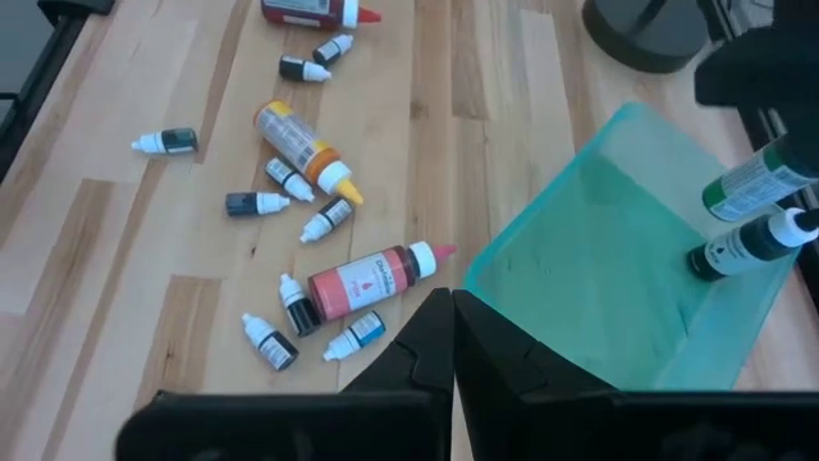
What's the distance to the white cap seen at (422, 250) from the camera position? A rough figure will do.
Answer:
It's 13 inches away.
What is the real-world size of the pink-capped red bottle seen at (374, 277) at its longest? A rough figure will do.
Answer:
I'd guess 5 inches.
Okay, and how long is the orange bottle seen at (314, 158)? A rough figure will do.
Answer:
It comes to about 5 inches.
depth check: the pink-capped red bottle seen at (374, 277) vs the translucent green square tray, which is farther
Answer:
The translucent green square tray is further.
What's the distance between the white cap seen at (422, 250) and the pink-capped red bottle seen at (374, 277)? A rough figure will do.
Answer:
That's roughly 2 inches.
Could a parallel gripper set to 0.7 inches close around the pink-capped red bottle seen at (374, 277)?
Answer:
No
